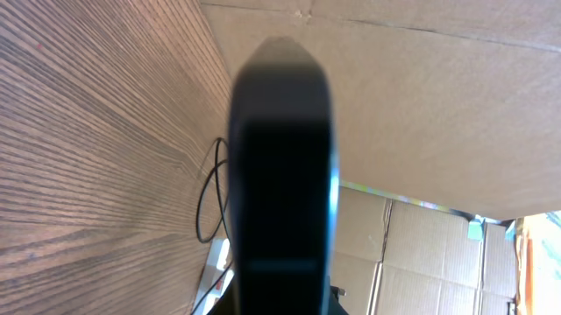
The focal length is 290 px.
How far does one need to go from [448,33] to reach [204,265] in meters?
0.53

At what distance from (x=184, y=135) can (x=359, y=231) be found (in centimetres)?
76.7

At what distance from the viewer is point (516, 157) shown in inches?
19.70

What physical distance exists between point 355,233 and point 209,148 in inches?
26.88

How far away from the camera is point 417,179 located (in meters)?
0.75

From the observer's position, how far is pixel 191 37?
1.042 feet

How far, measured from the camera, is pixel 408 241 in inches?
36.99

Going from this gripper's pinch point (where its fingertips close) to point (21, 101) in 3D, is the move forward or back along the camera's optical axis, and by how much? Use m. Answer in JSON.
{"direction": "forward", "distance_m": 0.061}

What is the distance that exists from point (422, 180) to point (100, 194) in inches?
28.76

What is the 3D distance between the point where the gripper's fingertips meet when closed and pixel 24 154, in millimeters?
169

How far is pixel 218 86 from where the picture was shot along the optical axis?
1.388ft

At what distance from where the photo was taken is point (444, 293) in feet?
2.93

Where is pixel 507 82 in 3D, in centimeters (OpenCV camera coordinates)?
(27.0, -9.0, 33.7)

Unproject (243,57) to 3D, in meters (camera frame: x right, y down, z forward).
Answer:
(-0.054, -0.144, 0.406)

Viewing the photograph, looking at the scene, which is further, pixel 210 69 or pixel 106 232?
pixel 210 69

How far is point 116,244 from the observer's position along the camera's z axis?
10.51 inches

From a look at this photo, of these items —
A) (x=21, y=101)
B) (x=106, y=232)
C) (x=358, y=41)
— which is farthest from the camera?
(x=358, y=41)

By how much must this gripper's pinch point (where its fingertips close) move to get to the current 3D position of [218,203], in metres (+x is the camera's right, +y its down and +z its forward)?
(-0.119, 0.053, 0.450)

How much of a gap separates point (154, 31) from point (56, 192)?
0.510 feet

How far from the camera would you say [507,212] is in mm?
802

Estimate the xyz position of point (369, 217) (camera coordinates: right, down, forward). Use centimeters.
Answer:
(30.0, 20.2, 96.7)

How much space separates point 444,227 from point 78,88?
1053mm

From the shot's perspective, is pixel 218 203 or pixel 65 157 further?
pixel 218 203

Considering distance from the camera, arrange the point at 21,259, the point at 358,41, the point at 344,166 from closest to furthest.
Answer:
the point at 21,259
the point at 358,41
the point at 344,166

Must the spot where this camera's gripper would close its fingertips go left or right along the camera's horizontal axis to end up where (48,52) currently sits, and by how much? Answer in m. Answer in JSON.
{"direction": "left", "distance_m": 0.135}

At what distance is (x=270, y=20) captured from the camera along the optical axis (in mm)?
326

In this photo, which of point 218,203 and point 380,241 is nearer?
point 218,203
